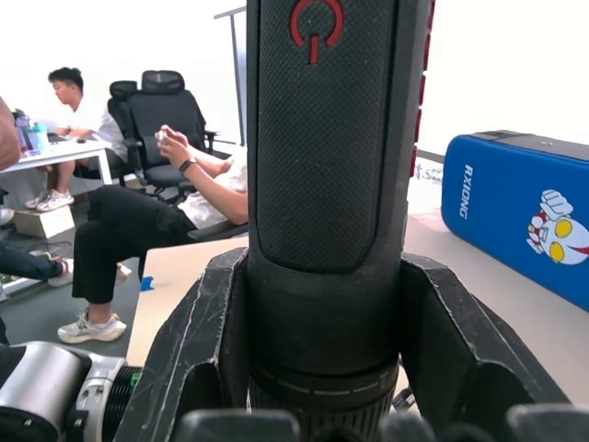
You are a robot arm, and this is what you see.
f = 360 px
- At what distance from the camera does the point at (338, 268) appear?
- 6.8 centimeters
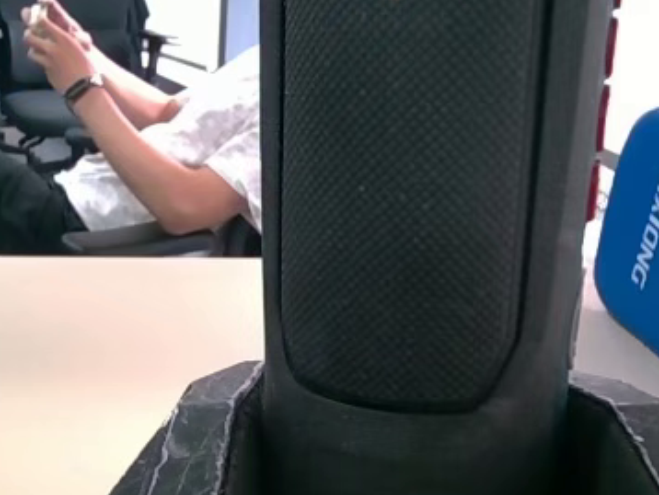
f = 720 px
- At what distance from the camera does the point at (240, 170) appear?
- 117.8 centimeters
